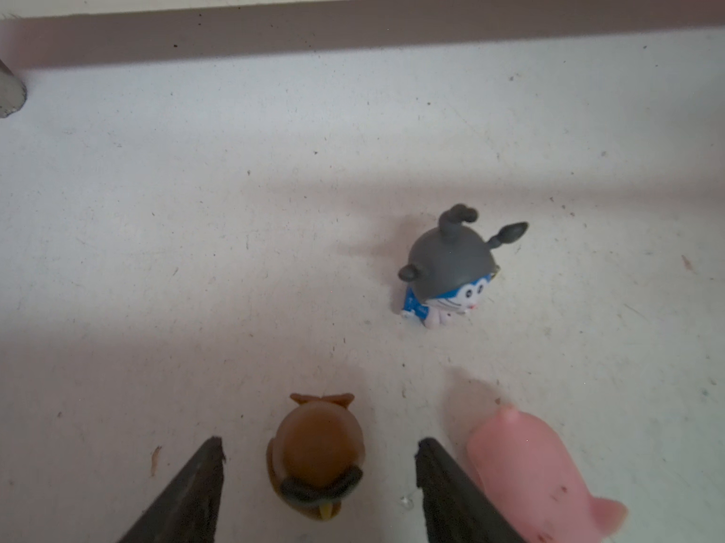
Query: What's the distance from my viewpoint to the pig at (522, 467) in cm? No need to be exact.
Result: 10
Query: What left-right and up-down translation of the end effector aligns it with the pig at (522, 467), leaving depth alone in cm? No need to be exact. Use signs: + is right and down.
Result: 6, 1
